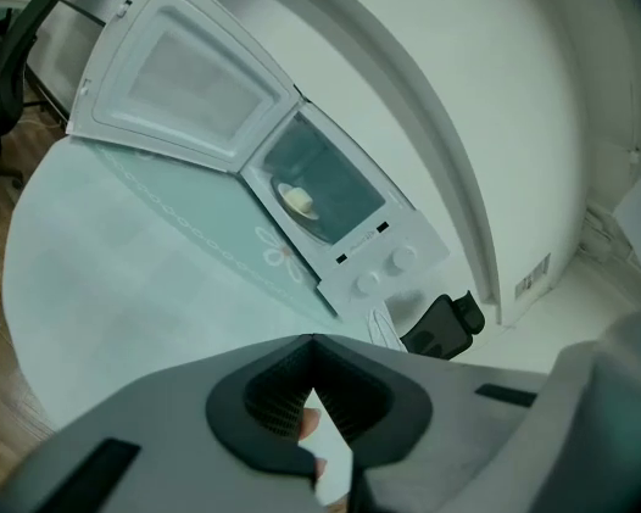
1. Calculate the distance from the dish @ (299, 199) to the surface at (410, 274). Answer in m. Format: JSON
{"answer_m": 0.287}
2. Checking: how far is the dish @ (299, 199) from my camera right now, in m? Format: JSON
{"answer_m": 0.415}
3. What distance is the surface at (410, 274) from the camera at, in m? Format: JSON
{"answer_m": 0.309}
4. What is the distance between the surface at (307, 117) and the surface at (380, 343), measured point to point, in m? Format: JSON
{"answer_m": 0.594}
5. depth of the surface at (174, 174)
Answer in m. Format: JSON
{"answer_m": 0.252}
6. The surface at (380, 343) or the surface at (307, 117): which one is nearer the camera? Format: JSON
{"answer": "surface at (307, 117)"}
